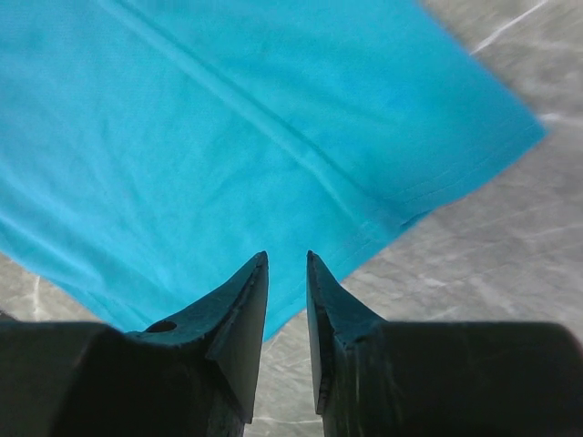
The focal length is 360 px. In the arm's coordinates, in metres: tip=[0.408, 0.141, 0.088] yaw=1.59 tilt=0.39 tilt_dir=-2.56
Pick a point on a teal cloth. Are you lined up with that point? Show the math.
Teal cloth: at (183, 137)
Spot straight below the gripper: (317, 186)
Offset right in the image ≈ -0.081 m
Offset up in the image ≈ 0.025 m
Image right, in the arm's axes = (cos(yaw), sin(yaw)) = (cos(1.59), sin(1.59)) = (-0.019, 1.000)
Image up, in the arm's axes = (-sin(yaw), cos(yaw)) = (-1.000, -0.019)
Move = offset right * image right + offset up * image up = -0.081 * (-0.019, 1.000) + 0.025 * (-1.000, -0.019) = (-0.023, -0.081) m
New position = tip + move = (0.408, 0.141) + (-0.023, -0.081) = (0.385, 0.060) m
Length of the move = sqrt((-0.023)^2 + (-0.081)^2) = 0.084 m
Lined up (within 0.02 m)? 0.084 >= 0.02, so no
